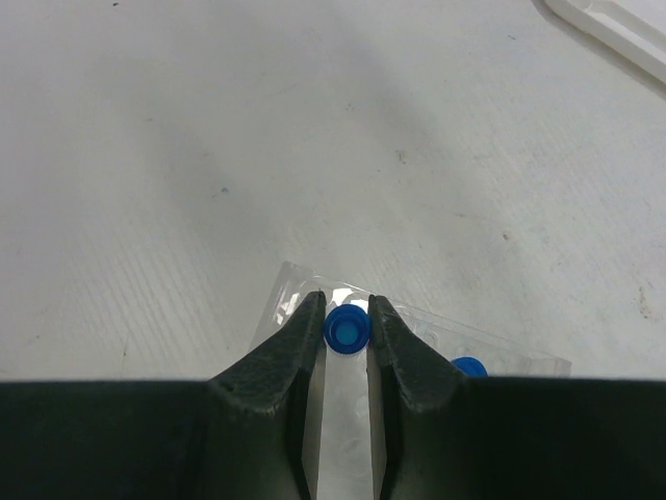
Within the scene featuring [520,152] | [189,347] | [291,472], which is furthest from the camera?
[520,152]

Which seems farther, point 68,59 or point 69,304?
point 68,59

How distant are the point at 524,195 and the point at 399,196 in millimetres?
71

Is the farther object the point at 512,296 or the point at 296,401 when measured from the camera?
the point at 512,296

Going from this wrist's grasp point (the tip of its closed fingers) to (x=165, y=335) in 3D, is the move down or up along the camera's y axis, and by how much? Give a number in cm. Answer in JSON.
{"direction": "down", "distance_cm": 2.4}

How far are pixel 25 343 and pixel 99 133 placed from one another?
0.11 m

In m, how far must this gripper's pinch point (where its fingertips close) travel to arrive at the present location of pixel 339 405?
0.09

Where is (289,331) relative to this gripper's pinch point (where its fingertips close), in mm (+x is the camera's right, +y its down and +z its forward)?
(-15, 1, -41)

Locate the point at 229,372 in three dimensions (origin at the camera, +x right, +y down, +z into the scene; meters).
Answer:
(-0.019, 0.023, 0.086)

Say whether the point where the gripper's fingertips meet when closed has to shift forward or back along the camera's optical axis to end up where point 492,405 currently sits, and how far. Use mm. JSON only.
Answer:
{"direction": "back", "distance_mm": 117}

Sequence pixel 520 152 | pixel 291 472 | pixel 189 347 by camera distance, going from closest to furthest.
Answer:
pixel 291 472 < pixel 189 347 < pixel 520 152

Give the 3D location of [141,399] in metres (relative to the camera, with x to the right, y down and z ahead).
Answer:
(-0.014, 0.011, 0.033)

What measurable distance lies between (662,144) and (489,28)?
124 millimetres

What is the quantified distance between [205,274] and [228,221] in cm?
3.0

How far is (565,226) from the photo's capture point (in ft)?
0.79

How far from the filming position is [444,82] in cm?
26.2

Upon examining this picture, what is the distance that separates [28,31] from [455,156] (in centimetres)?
25.7

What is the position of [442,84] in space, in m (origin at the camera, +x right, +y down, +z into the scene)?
(0.065, -0.097, 0.262)

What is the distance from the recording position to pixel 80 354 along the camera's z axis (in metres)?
0.22

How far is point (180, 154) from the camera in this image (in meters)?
0.25

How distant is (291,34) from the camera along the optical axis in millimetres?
269

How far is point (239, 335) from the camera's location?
225 millimetres

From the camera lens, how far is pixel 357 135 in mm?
253

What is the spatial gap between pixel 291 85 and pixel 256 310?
12.9 cm

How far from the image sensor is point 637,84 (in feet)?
0.86

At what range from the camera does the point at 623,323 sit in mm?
228
